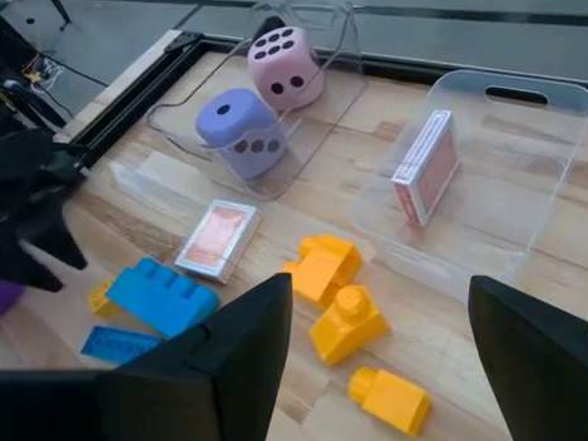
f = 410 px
<question>Do you need to move left to be aligned with the purple die? Answer yes or no.</question>
<answer>Yes</answer>
<question>How far apart are the jaw tips and the card deck (inches)? No need to be exact. Digits only.</question>
<answer>11</answer>
<question>What's the depth to the purple die (inches)? No need to be exact. Digits only.</question>
<answer>18</answer>
